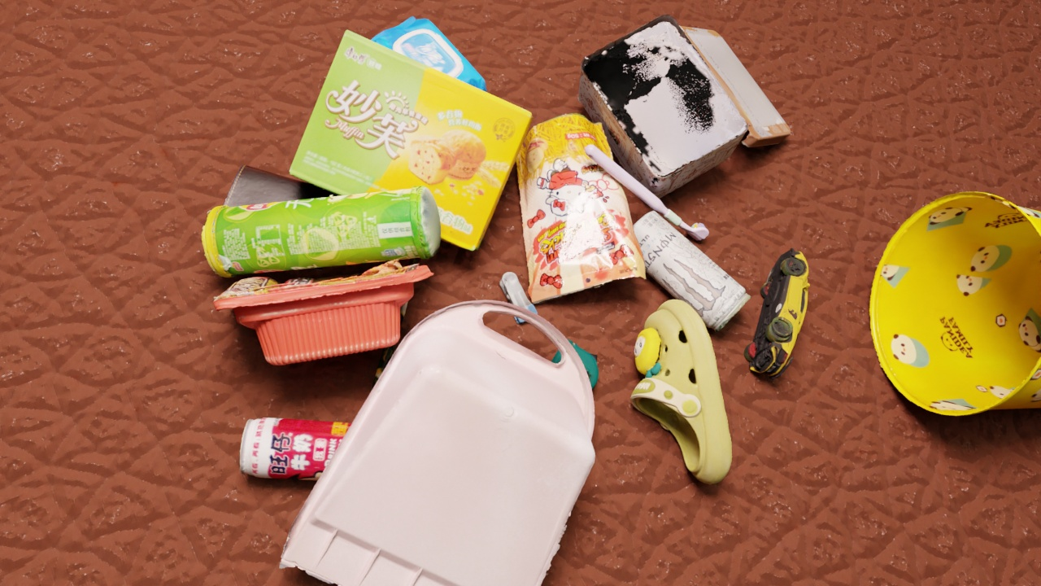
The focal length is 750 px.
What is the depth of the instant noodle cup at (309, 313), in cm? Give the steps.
Opposite edges: (214, 299), (433, 274)
Real size parallel to the image plane: about 20.6 cm
Size in pixels = sqrt((433 - 214)^2 + (299 - 274)^2) = 220 px
Distance = focal length * real size / size in pixels = 750 * 20.6 / 220 = 70.2 cm
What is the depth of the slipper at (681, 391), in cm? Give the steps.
Opposite edges: (670, 299), (706, 484)
Real size parallel to the image plane: about 18.9 cm
Size in pixels = sqrt((706 - 670)^2 + (484 - 299)^2) = 188 px
Distance = focal length * real size / size in pixels = 750 * 18.9 / 188 = 75.4 cm
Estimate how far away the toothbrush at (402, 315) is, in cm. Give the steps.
Opposite edges: (411, 264), (381, 374)
Real size parallel to the image plane: about 11.8 cm
Size in pixels = sqrt((411 - 381)^2 + (374 - 264)^2) = 114 px
Distance = focal length * real size / size in pixels = 750 * 11.8 / 114 = 77.6 cm
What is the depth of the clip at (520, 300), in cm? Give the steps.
Opposite edges: (500, 280), (524, 322)
Real size parallel to the image plane: about 5.2 cm
Size in pixels = sqrt((524 - 500)^2 + (322 - 280)^2) = 48 px
Distance = focal length * real size / size in pixels = 750 * 5.2 / 48 = 81.2 cm
